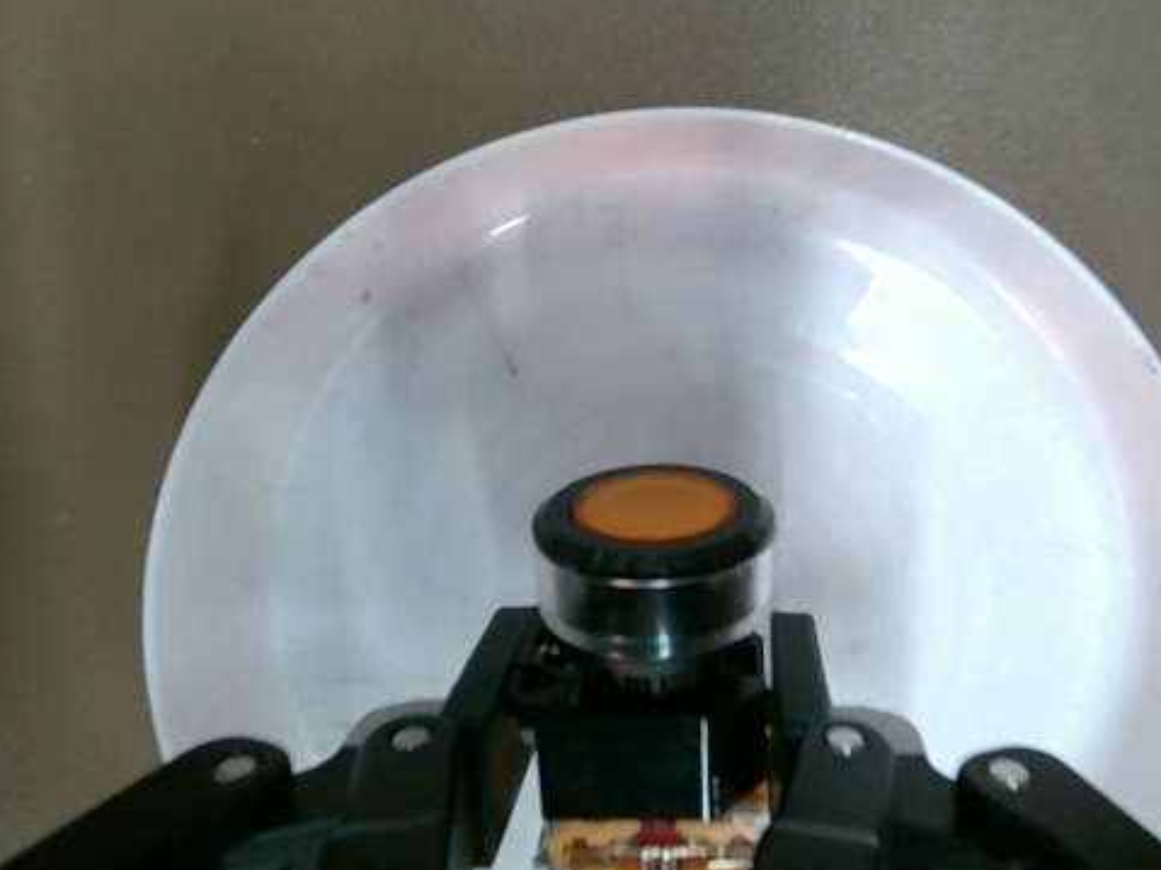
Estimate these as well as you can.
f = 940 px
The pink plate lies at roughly 16.1 centimeters from the camera.
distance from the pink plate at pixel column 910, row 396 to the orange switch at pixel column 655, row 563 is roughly 6.1 centimeters
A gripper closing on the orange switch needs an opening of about 3.1 centimeters.
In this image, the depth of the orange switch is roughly 12.0 centimeters.
